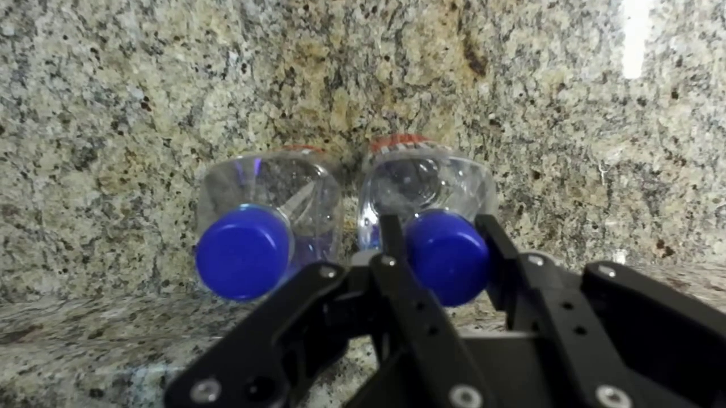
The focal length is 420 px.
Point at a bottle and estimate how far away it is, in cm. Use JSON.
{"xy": [429, 186], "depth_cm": 18.5}
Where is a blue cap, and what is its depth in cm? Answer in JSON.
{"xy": [243, 250], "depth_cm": 14.2}
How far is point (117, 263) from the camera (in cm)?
32.2
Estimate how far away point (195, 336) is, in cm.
23.3
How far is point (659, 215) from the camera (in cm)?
33.1
